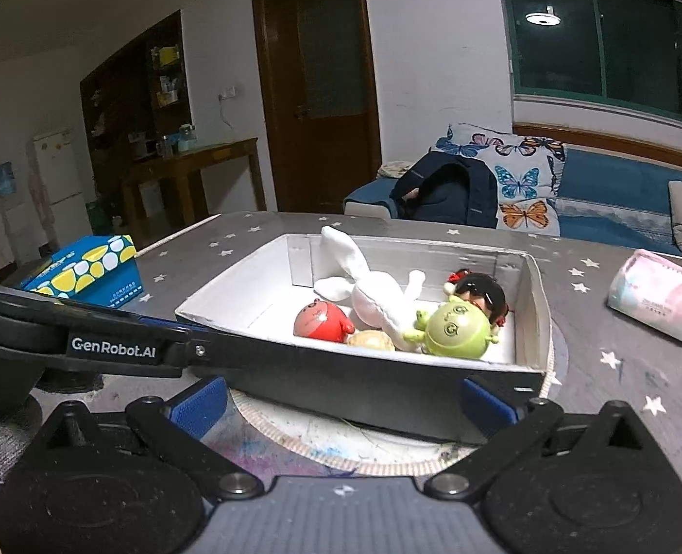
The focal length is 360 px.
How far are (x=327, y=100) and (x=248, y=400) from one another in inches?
99.16

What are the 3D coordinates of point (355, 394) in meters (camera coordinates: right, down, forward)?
(0.010, 0.078, 0.231)

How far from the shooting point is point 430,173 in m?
1.221

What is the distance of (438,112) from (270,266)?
1.827m

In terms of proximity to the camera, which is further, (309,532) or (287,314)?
(287,314)

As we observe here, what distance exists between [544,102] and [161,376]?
250.5cm

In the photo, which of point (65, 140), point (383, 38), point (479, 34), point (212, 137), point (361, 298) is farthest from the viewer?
point (65, 140)

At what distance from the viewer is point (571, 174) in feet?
4.849

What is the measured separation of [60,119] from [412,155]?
4186 millimetres

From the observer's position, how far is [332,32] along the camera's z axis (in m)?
2.131

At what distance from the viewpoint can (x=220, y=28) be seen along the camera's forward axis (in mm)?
2186

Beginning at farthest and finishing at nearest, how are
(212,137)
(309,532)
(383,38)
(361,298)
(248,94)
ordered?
(212,137), (248,94), (383,38), (361,298), (309,532)

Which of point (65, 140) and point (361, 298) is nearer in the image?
point (361, 298)

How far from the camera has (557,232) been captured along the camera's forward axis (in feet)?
4.357

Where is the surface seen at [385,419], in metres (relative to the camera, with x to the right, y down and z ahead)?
(0.031, 0.097, 0.232)

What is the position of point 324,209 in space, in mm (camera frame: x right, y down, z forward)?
(-124, -516, 2731)

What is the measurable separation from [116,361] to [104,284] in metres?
0.403

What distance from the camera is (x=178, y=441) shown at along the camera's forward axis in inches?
2.61

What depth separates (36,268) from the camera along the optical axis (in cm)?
38.6

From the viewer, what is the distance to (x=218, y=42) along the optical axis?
2.246 metres

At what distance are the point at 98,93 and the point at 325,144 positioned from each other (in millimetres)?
3261

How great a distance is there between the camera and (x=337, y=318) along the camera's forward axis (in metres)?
0.298

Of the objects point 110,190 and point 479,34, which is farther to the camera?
point 110,190
